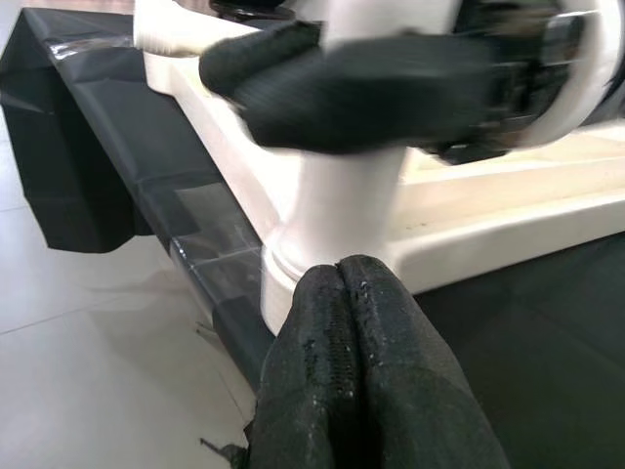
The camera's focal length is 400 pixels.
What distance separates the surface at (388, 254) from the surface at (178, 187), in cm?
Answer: Looks like 16.3 centimetres.
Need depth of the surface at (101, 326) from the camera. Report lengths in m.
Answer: Somewhere near 0.931 metres.
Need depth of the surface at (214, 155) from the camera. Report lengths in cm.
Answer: Estimated at 28.7 centimetres.
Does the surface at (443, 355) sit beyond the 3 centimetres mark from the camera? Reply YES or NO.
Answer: YES
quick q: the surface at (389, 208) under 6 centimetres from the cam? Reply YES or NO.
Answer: NO
